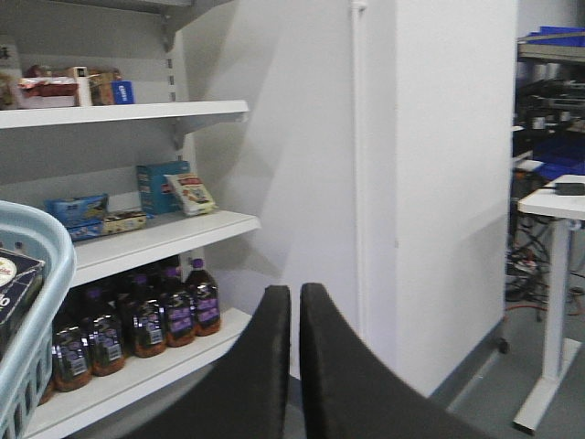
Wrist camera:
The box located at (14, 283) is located 205 mm from the end effector's fingertips.
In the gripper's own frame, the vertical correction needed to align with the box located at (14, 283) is 62 mm down.
